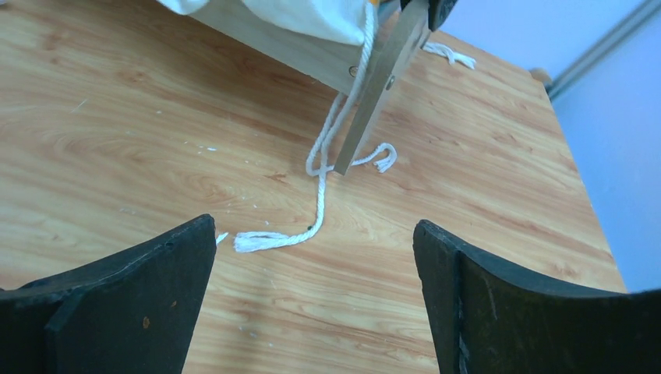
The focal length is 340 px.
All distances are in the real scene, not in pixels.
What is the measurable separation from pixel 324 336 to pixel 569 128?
0.70 meters

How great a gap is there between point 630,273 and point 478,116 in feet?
1.08

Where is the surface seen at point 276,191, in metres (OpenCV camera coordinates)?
(-0.053, 0.006, 0.352)

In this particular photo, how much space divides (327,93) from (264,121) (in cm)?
11.2

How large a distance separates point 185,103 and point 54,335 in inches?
13.84

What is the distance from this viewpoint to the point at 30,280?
241 millimetres

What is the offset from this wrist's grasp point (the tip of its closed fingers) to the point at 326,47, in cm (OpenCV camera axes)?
(0.6, -12.0, 9.8)

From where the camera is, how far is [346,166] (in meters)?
0.30

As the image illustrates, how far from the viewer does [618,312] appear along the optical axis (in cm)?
4.4

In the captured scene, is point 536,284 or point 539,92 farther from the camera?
point 539,92

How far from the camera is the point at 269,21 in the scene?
0.24 metres

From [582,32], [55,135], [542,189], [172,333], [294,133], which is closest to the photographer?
[172,333]

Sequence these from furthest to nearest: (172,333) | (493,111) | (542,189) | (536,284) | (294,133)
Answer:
1. (493,111)
2. (542,189)
3. (294,133)
4. (172,333)
5. (536,284)

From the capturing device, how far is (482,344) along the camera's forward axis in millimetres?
82

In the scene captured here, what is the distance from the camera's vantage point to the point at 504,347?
0.07 metres

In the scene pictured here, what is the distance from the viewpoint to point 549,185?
53.4 cm

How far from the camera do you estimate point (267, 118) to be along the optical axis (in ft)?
1.32

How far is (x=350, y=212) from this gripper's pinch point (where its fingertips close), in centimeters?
22.5

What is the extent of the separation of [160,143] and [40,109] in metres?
0.11

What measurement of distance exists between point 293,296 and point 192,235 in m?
0.19

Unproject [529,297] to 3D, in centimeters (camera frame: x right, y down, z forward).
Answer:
(3.8, 2.1, 6.3)

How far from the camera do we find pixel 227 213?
12.64 inches

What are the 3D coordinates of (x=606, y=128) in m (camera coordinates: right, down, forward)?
(0.525, -0.106, 0.622)

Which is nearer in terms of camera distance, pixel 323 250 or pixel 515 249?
pixel 323 250

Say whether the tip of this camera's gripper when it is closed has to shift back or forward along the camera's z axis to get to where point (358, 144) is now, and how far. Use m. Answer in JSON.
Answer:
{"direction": "forward", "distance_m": 0.134}

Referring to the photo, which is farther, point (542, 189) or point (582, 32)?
point (582, 32)

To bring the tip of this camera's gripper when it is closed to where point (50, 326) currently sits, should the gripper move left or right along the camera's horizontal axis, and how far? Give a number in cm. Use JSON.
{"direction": "left", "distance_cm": 4.6}
